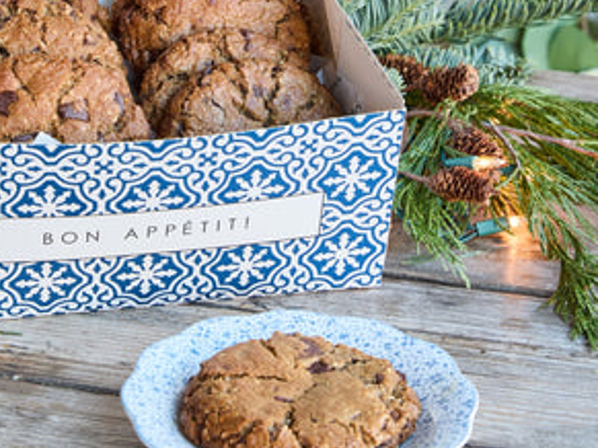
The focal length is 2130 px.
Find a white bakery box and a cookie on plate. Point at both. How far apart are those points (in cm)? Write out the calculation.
White bakery box: pixel (122, 185), depth ~ 97.4 cm
Cookie on plate: pixel (299, 407), depth ~ 90.2 cm
Difference in the image plane ~ 11.7 cm
Depth difference = 97.4 - 90.2 = 7.2 cm
Distance = sqrt(difference in the image plane**2 + depth difference**2) = sqrt(11.7**2 + 7.2**2) = 13.7 cm
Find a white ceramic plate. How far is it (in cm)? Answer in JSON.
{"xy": [356, 331], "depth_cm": 97.6}
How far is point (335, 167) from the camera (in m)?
1.00
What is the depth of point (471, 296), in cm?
104.3
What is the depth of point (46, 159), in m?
0.96
